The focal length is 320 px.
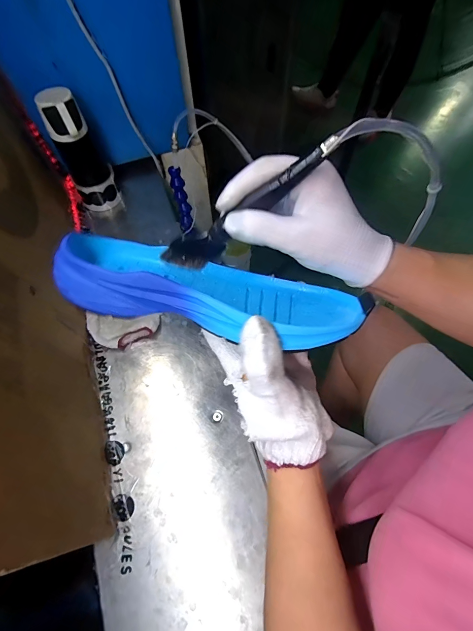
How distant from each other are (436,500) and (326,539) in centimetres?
8.5

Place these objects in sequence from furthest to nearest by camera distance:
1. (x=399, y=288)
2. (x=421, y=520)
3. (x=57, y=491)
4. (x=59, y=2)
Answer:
(x=59, y=2) > (x=57, y=491) > (x=399, y=288) > (x=421, y=520)

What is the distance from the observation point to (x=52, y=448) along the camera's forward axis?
0.339 m

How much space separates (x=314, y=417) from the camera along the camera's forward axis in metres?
0.236

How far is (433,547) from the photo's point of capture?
0.641 ft

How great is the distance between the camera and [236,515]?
41.9 cm

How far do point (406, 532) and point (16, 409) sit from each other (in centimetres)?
34.5

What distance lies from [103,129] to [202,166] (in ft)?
0.807

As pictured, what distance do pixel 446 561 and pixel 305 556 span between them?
0.301ft

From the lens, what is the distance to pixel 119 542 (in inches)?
15.90

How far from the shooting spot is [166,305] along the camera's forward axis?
0.239 meters

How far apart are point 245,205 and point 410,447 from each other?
0.312 meters

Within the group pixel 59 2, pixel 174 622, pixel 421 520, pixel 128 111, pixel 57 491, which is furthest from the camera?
pixel 128 111

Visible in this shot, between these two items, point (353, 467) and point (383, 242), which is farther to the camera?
point (353, 467)

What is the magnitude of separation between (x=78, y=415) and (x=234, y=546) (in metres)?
0.268

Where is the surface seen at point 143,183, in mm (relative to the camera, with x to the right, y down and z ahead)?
(-210, -298, 749)

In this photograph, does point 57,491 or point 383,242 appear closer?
point 383,242

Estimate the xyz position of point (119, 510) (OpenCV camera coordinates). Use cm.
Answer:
(-15.7, 26.3, 41.9)

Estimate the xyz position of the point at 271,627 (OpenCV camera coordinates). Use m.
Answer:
(0.026, 0.232, 0.225)

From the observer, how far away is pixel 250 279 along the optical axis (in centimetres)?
29.5

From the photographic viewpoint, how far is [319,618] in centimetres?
21.3

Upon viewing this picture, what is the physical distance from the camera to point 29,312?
0.396 meters

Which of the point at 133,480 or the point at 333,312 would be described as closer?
the point at 333,312
